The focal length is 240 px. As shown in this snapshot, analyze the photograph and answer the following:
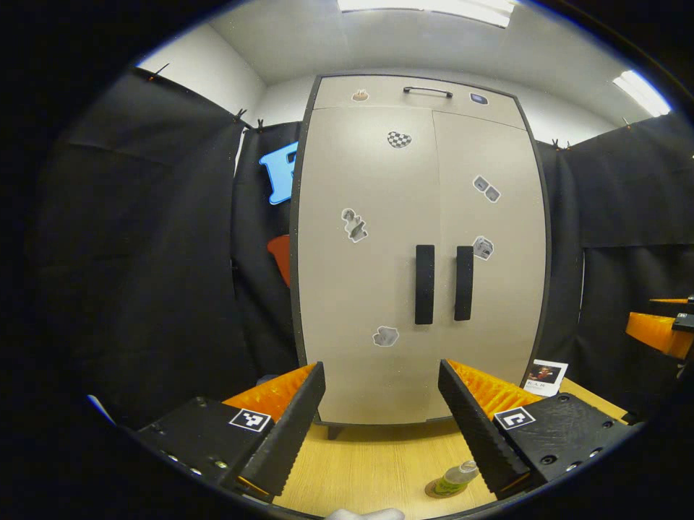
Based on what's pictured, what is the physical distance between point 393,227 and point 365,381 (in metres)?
0.328

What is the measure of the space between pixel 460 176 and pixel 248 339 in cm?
112.0

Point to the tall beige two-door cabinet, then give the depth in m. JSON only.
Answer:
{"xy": [418, 245], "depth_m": 0.354}

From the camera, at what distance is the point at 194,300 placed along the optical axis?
2.276 feet

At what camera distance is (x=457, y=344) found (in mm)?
366

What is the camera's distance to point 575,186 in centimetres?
76.1

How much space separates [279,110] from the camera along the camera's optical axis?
96.9 centimetres

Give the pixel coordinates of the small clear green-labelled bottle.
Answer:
(455, 478)

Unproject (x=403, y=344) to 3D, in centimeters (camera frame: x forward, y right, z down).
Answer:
(37.8, 9.4, 17.0)

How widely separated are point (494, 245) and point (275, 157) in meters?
0.940

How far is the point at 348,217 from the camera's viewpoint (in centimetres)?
37.8

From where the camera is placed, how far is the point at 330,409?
41.2 centimetres

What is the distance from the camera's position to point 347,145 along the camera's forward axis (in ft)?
1.220

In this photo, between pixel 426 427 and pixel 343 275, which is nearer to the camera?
pixel 343 275

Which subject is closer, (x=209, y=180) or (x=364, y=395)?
(x=364, y=395)

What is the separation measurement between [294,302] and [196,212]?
0.605 m

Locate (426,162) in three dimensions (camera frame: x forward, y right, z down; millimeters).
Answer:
(355, 131, -195)

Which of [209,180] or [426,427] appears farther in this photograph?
[209,180]

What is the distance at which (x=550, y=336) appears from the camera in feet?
2.730
